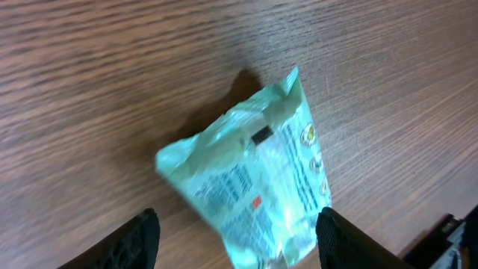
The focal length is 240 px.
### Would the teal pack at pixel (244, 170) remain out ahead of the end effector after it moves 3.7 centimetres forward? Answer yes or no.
No

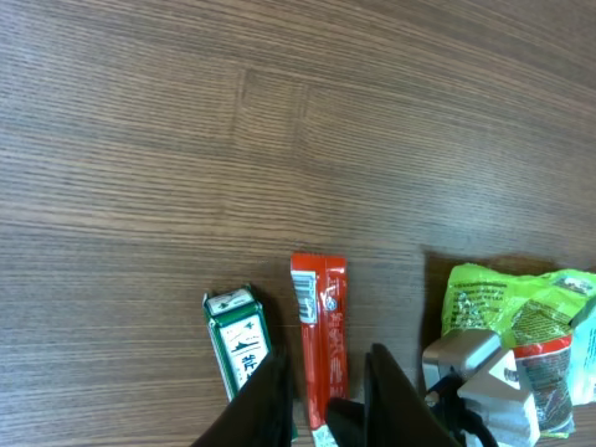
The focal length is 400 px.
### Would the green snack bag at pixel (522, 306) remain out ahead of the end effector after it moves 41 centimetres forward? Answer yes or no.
No

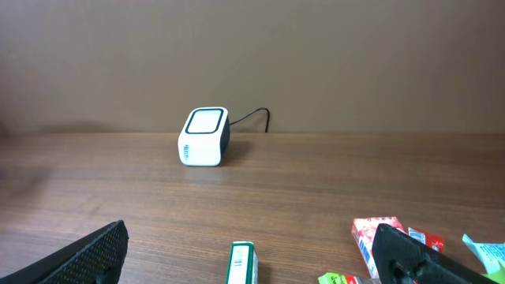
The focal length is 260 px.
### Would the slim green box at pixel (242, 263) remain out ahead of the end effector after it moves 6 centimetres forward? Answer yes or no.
Yes

